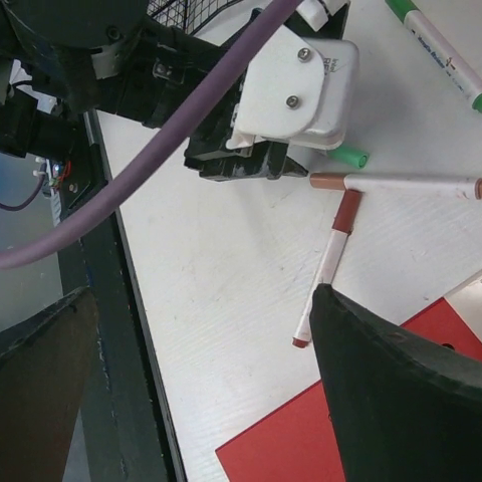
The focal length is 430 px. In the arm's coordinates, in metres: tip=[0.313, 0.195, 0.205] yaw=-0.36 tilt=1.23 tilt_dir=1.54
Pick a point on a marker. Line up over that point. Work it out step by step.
Marker: pixel (446, 57)
Spot straight below the gripper: (403, 318)
Offset right in the picture ~ 0.049 m
Offset up in the picture ~ 0.164 m
Picture right, in the arm's axes = (cos(yaw), sin(yaw)) = (cos(-0.36), sin(-0.36)) = (0.936, -0.352)
Picture up, in the arm's axes = (-sin(yaw), cos(yaw)) = (0.352, 0.936)
Move = offset right * picture right + offset up * picture up = 0.049 * (0.936, -0.352) + 0.164 * (0.352, 0.936) = (0.104, 0.136) m
Target = tip + move = (0.313, 0.195) + (0.104, 0.136) = (0.417, 0.331) m
Distance to move = sqrt(0.104**2 + 0.136**2) = 0.171 m
Lined up already (within 0.02 m)? 0.171 >= 0.02, so no
